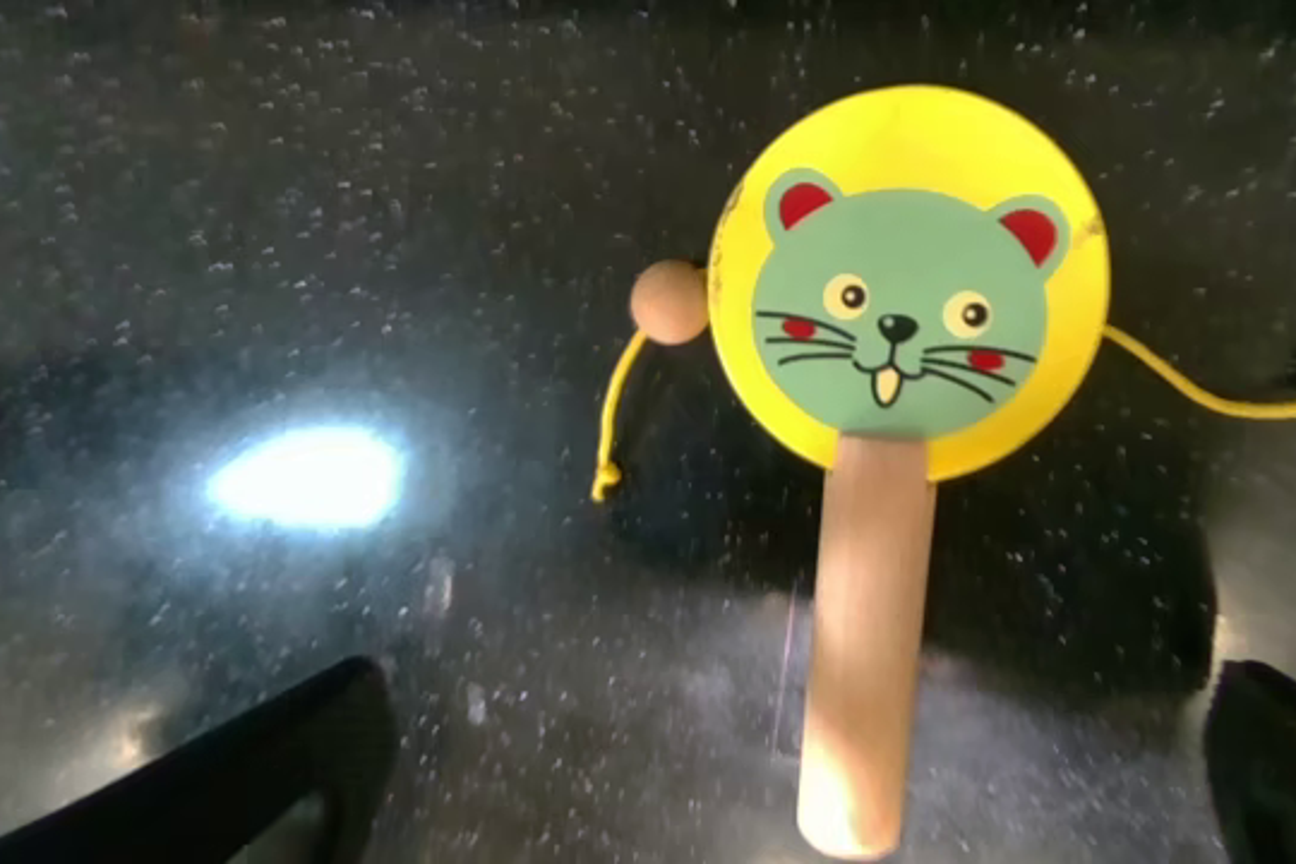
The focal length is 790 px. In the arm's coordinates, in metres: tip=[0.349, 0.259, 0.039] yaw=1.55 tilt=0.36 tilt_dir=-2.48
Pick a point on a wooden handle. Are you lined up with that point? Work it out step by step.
Wooden handle: pixel (860, 649)
Spot straight below the gripper: (783, 630)
Gap right in the picture: about 0.013 m
Gap up in the picture: about 0.009 m (measured in the arm's xy plane; from this camera angle, the point appears below the landing spot)
Picture right, in the arm's axes = (cos(yaw), sin(yaw)) = (cos(1.55), sin(1.55)) = (0.021, 1.000)
Picture up, in the arm's axes = (-sin(yaw), cos(yaw)) = (-1.000, 0.021)
Move = gap right * picture right + gap up * picture up = 0.013 * (0.021, 1.000) + 0.009 * (-1.000, 0.021) = (-0.009, 0.013) m
Target = tip + move = (0.349, 0.259) + (-0.009, 0.013) = (0.340, 0.272) m
Length of the move = sqrt((-0.009)^2 + 0.013^2) = 0.016 m
Lined up (within 0.02 m)? 0.016 < 0.02, so yes
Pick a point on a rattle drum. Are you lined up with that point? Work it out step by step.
Rattle drum: pixel (901, 286)
Spot straight below the gripper: (783, 630)
Gap right in the picture: about 0.015 m
Gap up in the picture: about 0.053 m
Picture right, in the arm's axes = (cos(yaw), sin(yaw)) = (cos(1.55), sin(1.55)) = (0.021, 1.000)
Picture up, in the arm's axes = (-sin(yaw), cos(yaw)) = (-1.000, 0.021)
Move = gap right * picture right + gap up * picture up = 0.015 * (0.021, 1.000) + 0.053 * (-1.000, 0.021) = (-0.053, 0.016) m
Target = tip + move = (0.349, 0.259) + (-0.053, 0.016) = (0.296, 0.275) m
Length of the move = sqrt((-0.053)^2 + 0.016^2) = 0.055 m
Lined up (within 0.02 m)? 0.055 >= 0.02, so no
